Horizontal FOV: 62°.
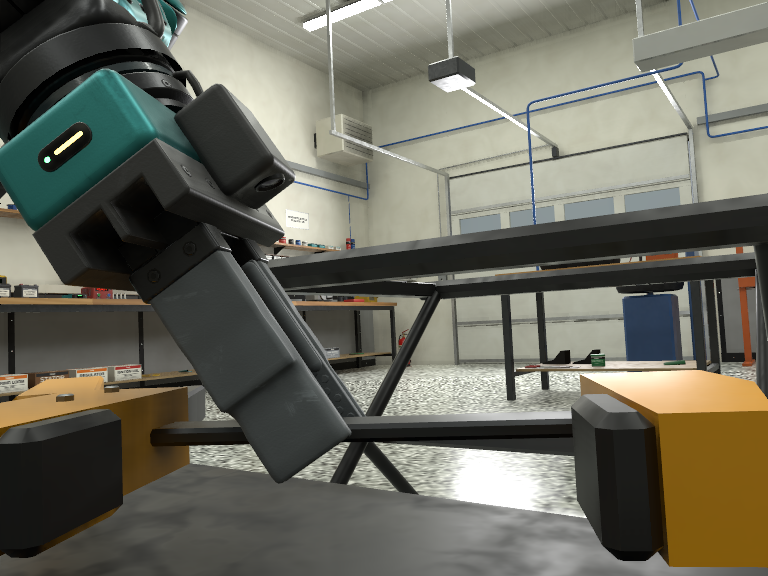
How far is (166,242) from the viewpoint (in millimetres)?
210

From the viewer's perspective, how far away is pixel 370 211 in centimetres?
951.3

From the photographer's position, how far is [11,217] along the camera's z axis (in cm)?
516.6

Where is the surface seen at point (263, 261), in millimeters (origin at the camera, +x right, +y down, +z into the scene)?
(-47, -10, 250)

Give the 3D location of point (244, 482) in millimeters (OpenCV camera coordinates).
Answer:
(-85, 118, 388)

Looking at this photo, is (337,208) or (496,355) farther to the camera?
(337,208)

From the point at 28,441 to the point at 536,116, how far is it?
8.531 m

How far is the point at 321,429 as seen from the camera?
0.202 m

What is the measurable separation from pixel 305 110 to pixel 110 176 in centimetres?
867.1

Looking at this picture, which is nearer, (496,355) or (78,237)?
(78,237)

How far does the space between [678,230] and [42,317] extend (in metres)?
5.761

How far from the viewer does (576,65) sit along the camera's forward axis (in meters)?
7.866

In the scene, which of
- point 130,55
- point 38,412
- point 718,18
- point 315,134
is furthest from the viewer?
point 315,134

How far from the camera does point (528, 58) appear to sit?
26.939 feet

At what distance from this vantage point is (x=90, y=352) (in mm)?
5681

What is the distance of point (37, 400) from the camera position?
22.3 centimetres

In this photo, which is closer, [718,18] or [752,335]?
[718,18]

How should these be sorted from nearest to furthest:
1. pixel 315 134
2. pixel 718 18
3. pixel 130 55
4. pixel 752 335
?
pixel 130 55 → pixel 718 18 → pixel 752 335 → pixel 315 134

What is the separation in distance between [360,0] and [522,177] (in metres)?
2.924

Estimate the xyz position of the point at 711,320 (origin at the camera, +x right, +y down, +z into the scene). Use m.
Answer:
(2.240, 0.222, 4.364)

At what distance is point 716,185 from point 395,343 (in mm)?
4285

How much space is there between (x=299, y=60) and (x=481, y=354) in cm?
457.4

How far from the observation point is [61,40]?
21.1 centimetres
